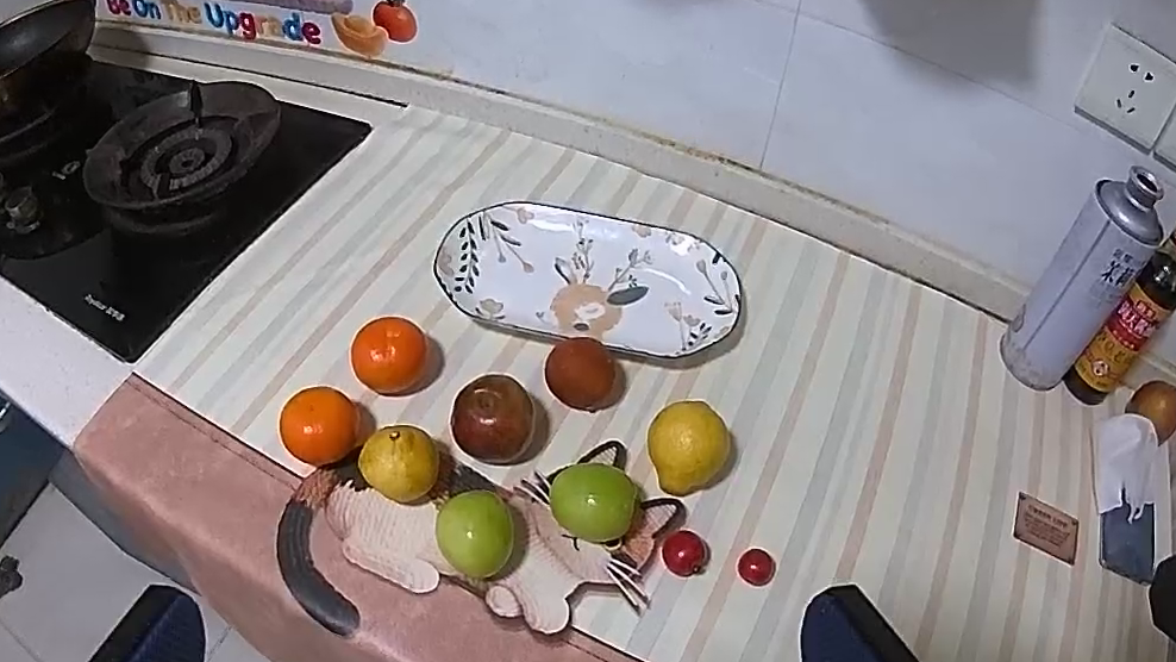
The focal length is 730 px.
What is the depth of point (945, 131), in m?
0.546
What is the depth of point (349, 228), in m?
0.722
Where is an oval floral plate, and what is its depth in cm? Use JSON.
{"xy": [649, 291], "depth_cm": 65.2}
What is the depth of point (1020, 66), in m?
0.455
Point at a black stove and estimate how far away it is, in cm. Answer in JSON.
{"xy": [107, 204], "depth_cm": 69.2}
